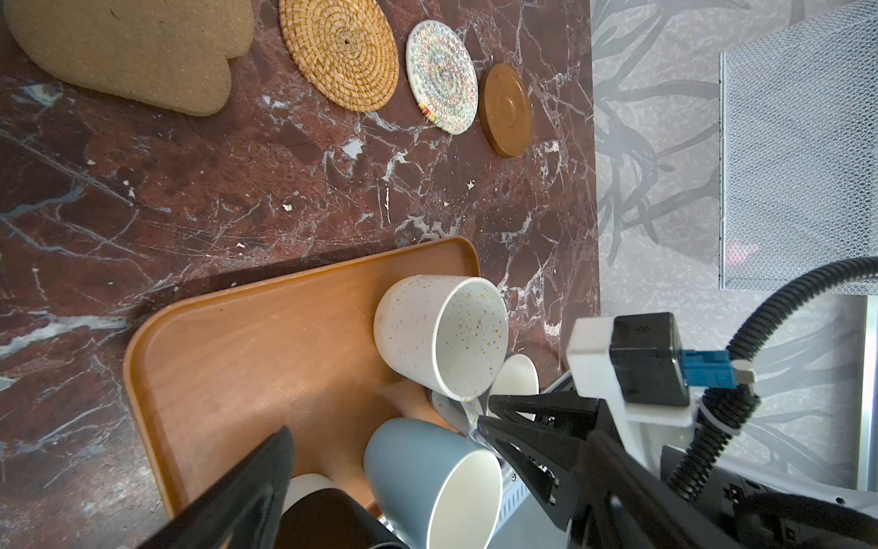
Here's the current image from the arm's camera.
Input: What is the maximum extent of the cup at (458,307)?
(A) 27 mm (B) 71 mm (C) 115 mm (D) 44 mm
Output: C
Input: Which has the larger distance to the camera, the cup at (458,307) or the wooden disc at (504,104)?
(A) the wooden disc (B) the cup
Output: A
Input: Estimate the real-world distance between the golden rattan coaster at (336,33) and the wooden disc at (504,104).
(A) 435 mm (B) 125 mm (C) 233 mm
Output: C
Input: please estimate depth for the golden rattan coaster at (336,33)
(A) 382 mm (B) 171 mm (C) 571 mm (D) 256 mm
Output: D
